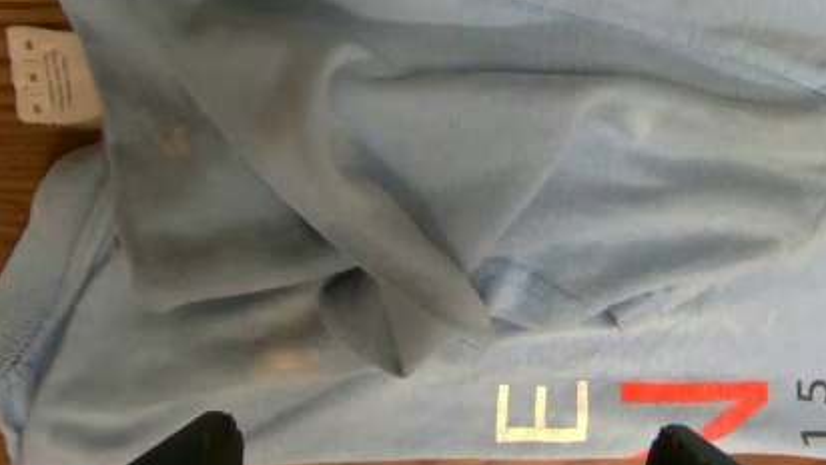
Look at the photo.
Depth to the small white label at <57, 97>, please.
It's about 18 cm away.
need width of the small white label at <57, 97>
2 cm, roughly.
